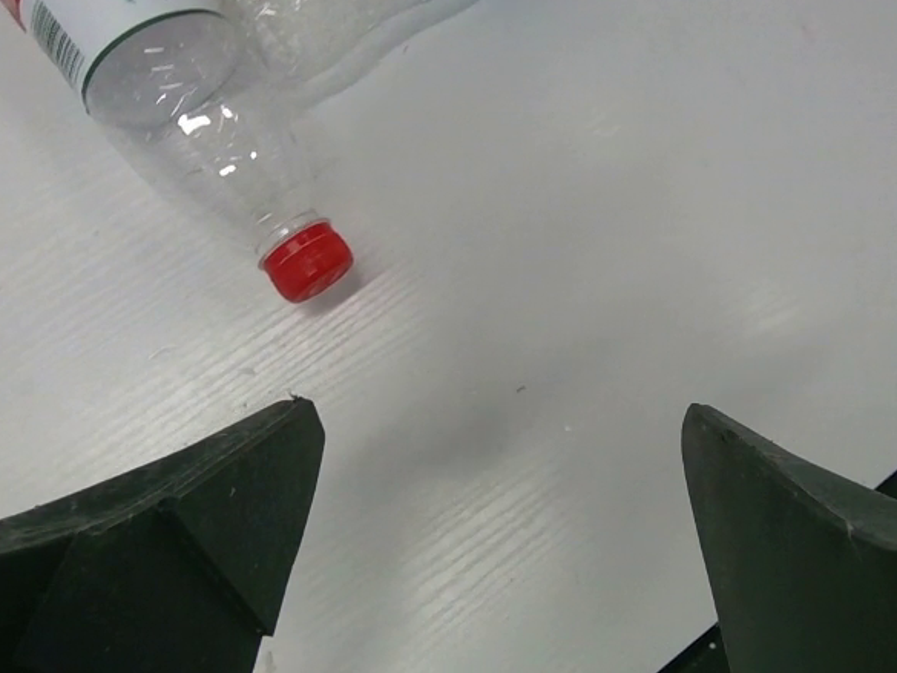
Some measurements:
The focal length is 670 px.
What is the depth gap between the gripper fingertips and the red cap at column 308, row 262, along the approach direction only? -> 98 mm
I need to line up with the red cap at column 308, row 262. How far sideways? -> 75 mm to the left
Q: how far are the fingertips from the barcode at column 48, row 32? -> 219 mm
